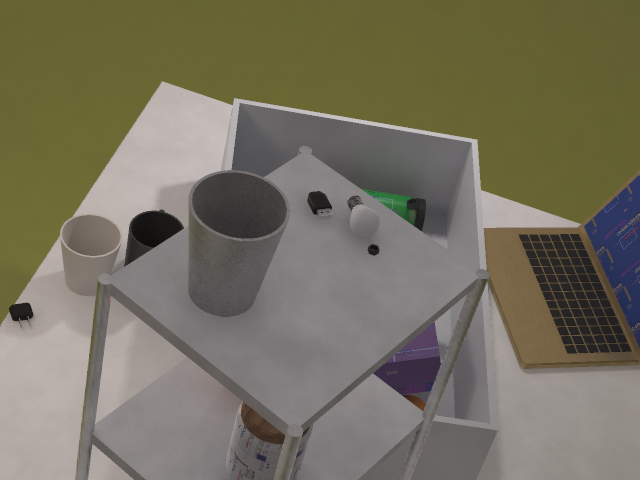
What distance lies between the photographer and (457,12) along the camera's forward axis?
156.29 inches

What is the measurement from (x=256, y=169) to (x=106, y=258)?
1.236ft

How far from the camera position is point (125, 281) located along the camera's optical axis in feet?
4.11

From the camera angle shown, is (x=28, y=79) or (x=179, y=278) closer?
(x=179, y=278)

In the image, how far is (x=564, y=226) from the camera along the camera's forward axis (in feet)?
8.04

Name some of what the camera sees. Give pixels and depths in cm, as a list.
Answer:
- cup [88,243]: 214.4 cm
- laptop [572,286]: 232.6 cm

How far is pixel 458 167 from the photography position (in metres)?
2.33

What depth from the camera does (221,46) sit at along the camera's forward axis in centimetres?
365.2

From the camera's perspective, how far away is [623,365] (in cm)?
223.6

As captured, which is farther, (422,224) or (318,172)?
(422,224)

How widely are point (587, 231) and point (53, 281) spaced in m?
0.91

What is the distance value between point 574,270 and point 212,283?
4.116ft

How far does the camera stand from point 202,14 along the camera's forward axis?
3.74 meters

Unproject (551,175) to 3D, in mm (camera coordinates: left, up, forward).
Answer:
(-577, 161, 3529)

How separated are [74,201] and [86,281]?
3.530 ft

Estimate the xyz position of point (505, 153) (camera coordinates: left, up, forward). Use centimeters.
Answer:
(-46.6, 21.7, 355.7)

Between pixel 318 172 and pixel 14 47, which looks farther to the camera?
pixel 14 47

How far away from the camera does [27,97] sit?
336.6 cm
